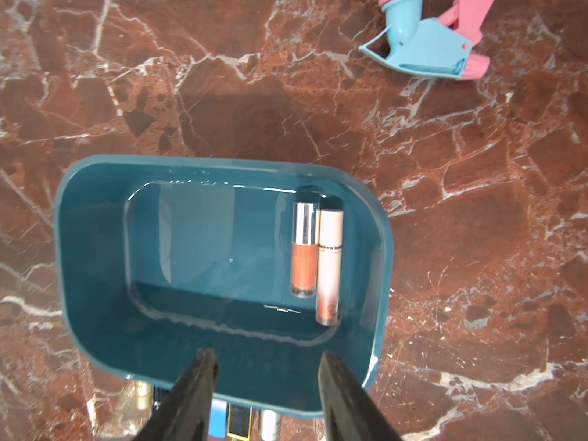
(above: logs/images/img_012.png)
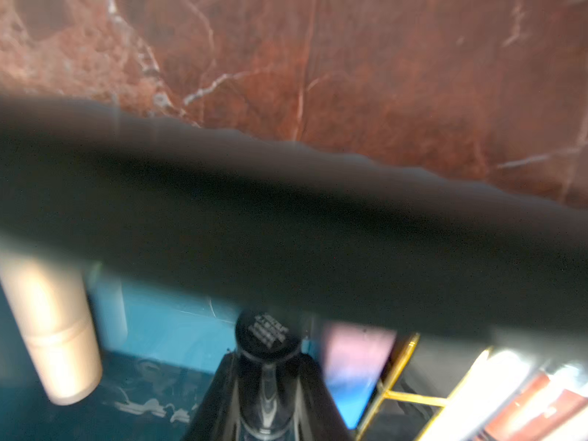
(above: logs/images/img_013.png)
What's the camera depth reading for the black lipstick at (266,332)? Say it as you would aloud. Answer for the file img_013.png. three inches
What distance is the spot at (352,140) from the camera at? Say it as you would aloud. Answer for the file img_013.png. three inches
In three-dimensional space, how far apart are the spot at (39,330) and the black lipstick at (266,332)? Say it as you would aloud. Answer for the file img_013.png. three inches
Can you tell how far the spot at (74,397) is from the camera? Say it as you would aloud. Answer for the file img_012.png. eleven inches
